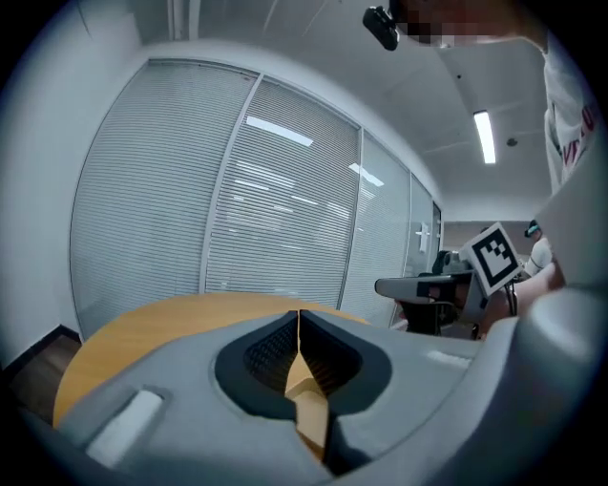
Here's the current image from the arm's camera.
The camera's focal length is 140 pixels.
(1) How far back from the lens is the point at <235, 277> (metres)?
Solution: I'd say 0.829 metres.
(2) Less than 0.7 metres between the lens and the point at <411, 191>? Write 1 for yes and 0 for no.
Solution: 0
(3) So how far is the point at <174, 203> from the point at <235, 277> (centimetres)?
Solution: 57.0 centimetres or so.
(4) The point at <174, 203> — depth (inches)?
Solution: 25.0 inches.
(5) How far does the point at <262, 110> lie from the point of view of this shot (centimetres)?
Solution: 80.3 centimetres or so.
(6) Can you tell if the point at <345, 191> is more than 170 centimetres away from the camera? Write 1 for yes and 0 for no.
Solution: 0
